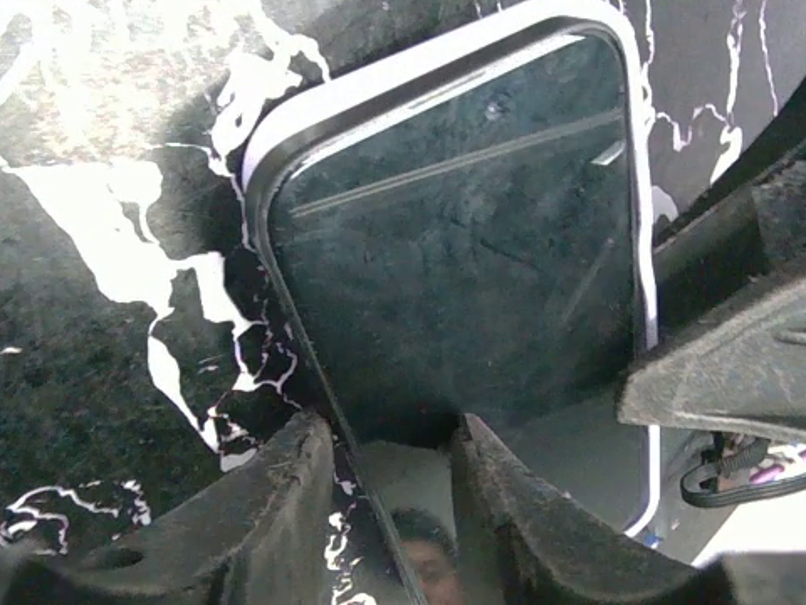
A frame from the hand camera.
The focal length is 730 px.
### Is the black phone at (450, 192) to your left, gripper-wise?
no

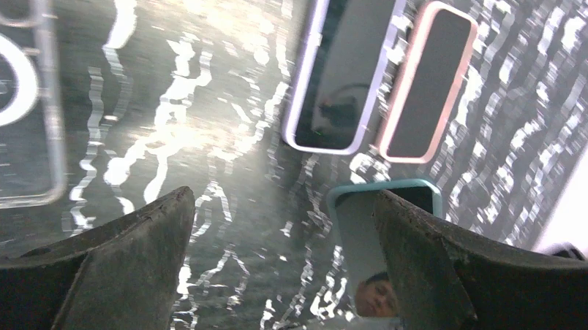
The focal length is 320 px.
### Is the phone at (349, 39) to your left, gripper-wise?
no

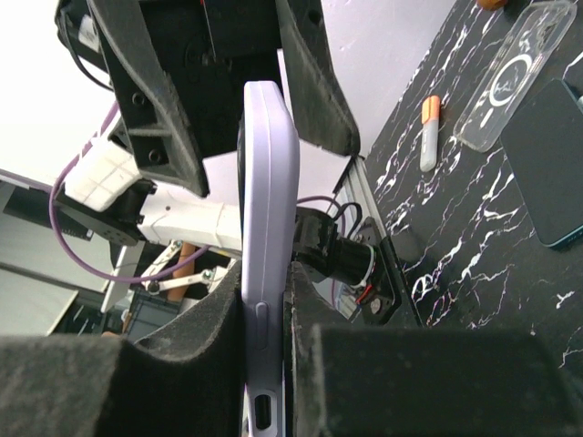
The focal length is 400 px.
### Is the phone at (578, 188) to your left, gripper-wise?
no

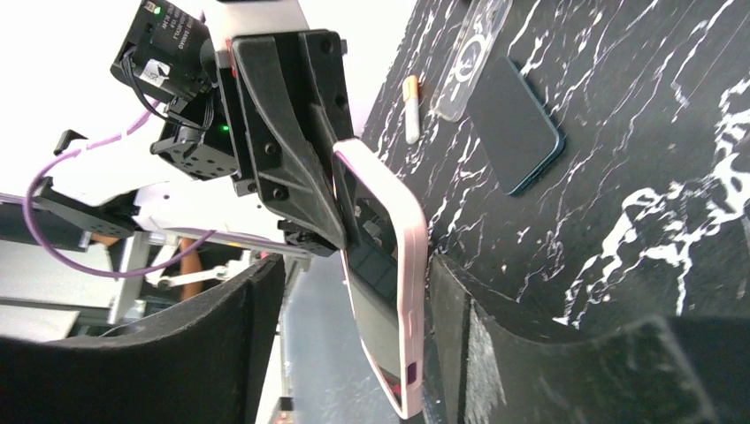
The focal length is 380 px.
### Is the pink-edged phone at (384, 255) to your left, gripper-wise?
no

